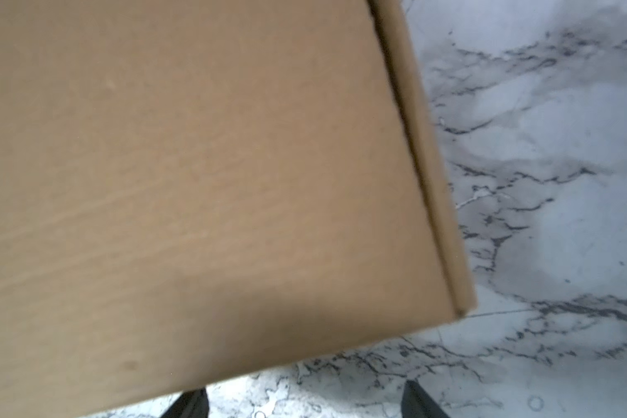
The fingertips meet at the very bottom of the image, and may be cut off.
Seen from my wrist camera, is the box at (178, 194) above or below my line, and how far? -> Measured in the wrist cam image, the box at (178, 194)'s vertical distance from the end effector's aim line is 66 millimetres up.
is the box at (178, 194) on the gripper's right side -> no
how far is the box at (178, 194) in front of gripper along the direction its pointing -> Ignoring sideways offset, the box at (178, 194) is ahead of the fingertips along the gripper's axis by 5 millimetres.
